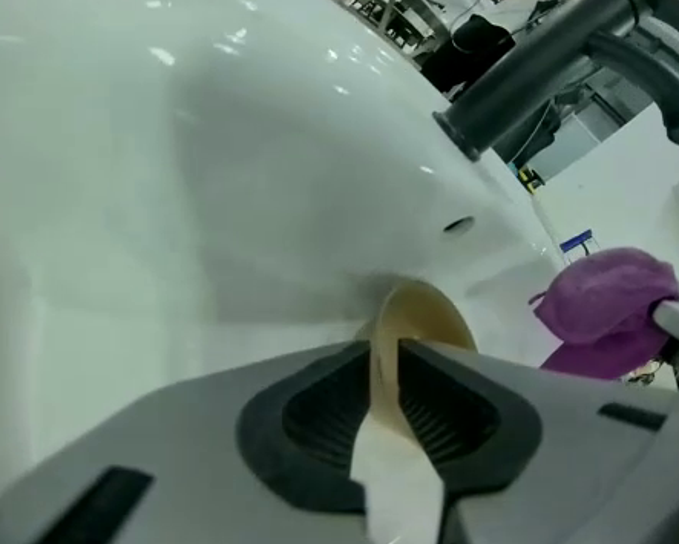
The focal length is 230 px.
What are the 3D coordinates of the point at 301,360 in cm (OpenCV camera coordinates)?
(-1.5, 3.5, 9.1)

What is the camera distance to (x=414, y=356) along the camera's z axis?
0.300 ft

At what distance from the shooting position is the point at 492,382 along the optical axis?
0.063 m

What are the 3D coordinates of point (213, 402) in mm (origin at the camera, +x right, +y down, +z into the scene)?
(-38, 39, 64)

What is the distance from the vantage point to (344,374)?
0.087 m

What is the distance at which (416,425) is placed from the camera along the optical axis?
0.300 ft

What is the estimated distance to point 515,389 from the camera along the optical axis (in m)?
0.056

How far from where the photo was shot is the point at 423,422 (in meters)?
0.086

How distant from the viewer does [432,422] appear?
0.080 metres

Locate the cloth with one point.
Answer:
(610, 308)

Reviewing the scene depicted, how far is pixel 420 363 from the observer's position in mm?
87
